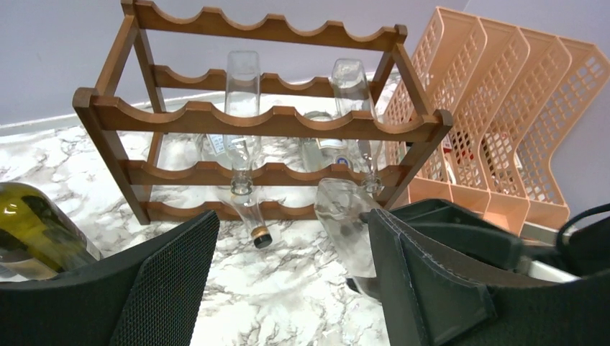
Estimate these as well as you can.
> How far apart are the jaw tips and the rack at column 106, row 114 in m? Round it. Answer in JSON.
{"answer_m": 0.29}
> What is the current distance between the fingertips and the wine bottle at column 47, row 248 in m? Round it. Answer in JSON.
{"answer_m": 0.36}
